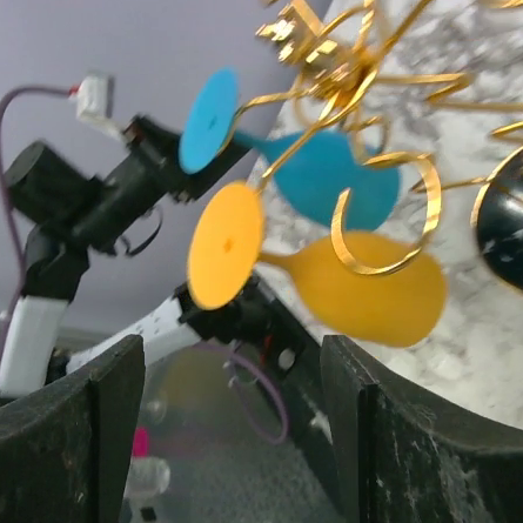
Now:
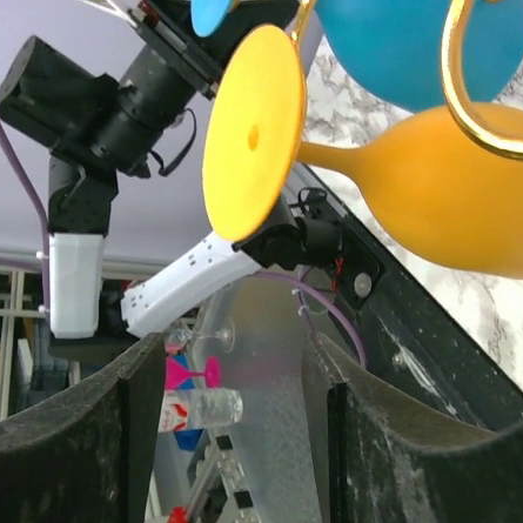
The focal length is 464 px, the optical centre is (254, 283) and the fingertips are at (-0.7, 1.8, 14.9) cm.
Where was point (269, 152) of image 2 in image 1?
[239, 255]
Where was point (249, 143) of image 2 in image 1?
[224, 248]
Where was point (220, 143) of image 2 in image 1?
[202, 245]
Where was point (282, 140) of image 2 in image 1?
[249, 249]
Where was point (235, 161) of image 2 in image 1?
[213, 258]
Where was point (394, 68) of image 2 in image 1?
[315, 197]
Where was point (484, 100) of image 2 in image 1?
[369, 230]
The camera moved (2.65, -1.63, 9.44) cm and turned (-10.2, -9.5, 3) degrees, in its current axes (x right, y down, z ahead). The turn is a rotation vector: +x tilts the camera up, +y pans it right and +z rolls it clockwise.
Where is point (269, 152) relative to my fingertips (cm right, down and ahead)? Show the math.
Same point in image 1: (239, 255)
Lens distortion: small
Corrected for the turn = (239, 255) rotated by (10.2, 9.5, -3) degrees = (313, 168)
Parallax in x = 313 − 269 = 44 px
Pixels from centre = 313 − 254 = 59 px
Depth = (focal length × move right − pixels from centre × move ahead) ÷ parallax = (464 × 2.65 − 59 × 9.44) ÷ 44 = (1229.6 − 556.96) ÷ 44 = 672.64 ÷ 44 = 15.3 cm
Right of the camera = (x − centre x) × depth ÷ focal length = (269 − 254) × 15.3 ÷ 464 = 0.5 cm
Down from the camera = (y − centre y) × depth ÷ focal length = (152 − 283) × 15.3 ÷ 464 = -4.3 cm
From the fingertips = (right, down, depth) − fingertips = (0.5, -4.3, 15.3) − (-0.7, 1.8, 14.9) = (1.2, -6.1, 0.4) cm
If I closed now, would that point be between the fingertips? no
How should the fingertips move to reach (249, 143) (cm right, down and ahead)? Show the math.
Same point in image 1: (224, 248)
Lens distortion: small
Corrected for the turn = (224, 248) rotated by (10.2, 9.5, -3) degrees = (297, 162)
Parallax in x = 297 − 249 = 48 px
Pixels from centre = 297 − 254 = 43 px
Depth = (focal length × move right − pixels from centre × move ahead) ÷ parallax = (464 × 2.65 − 43 × 9.44) ÷ 48 = (1229.6 − 405.92) ÷ 48 = 823.68 ÷ 48 = 17.2 cm
Right of the camera = (x − centre x) × depth ÷ focal length = (249 − 254) × 17.2 ÷ 464 = -0.2 cm
Down from the camera = (y − centre y) × depth ÷ focal length = (143 − 283) × 17.2 ÷ 464 = -5.2 cm
From the fingertips = (right, down, depth) − fingertips = (-0.2, -5.2, 17.2) − (-0.7, 1.8, 14.9) = (0.5, -7.0, 2.3) cm
If I closed now, would that point be between the fingertips? no
